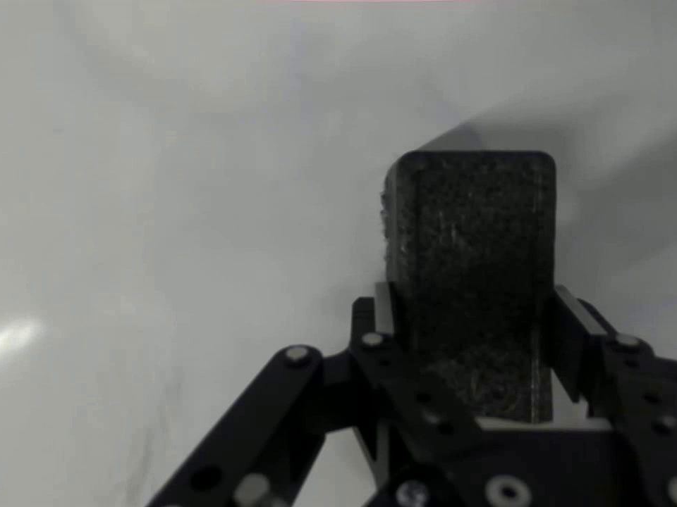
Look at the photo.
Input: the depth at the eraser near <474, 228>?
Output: about 147 millimetres
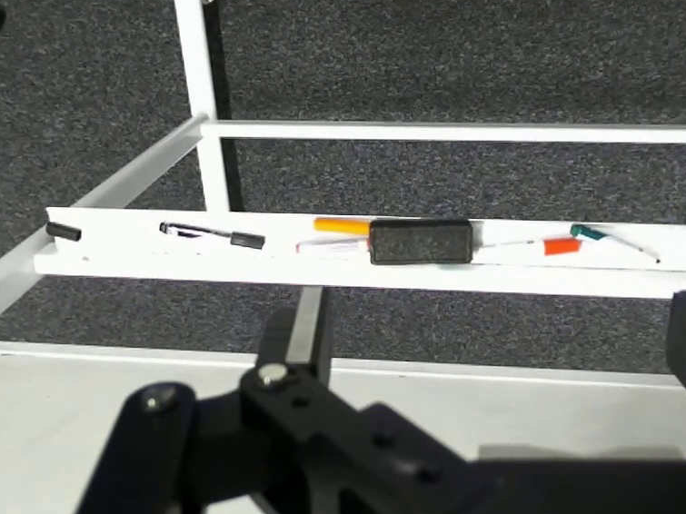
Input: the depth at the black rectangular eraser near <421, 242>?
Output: about 762 millimetres
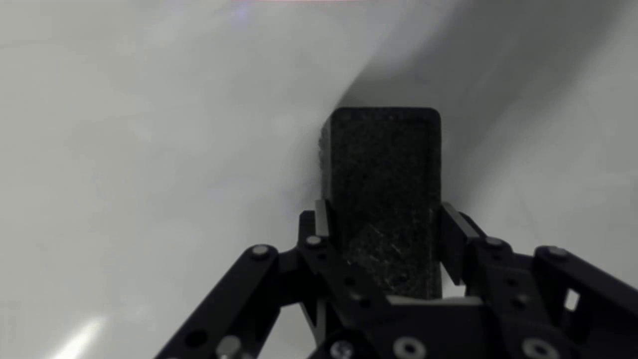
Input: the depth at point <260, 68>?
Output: about 202 millimetres
